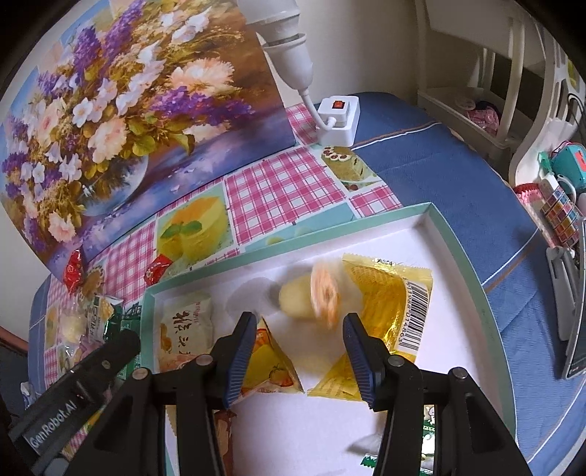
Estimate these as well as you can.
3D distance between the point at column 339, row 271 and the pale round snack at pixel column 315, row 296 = 4 cm
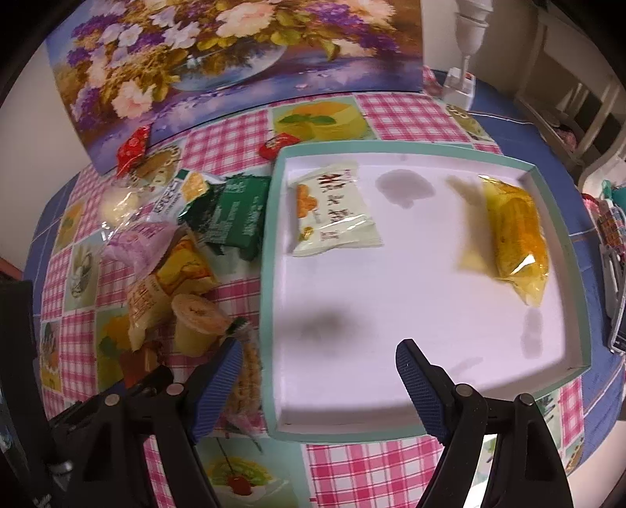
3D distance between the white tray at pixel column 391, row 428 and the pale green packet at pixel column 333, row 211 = 16 cm
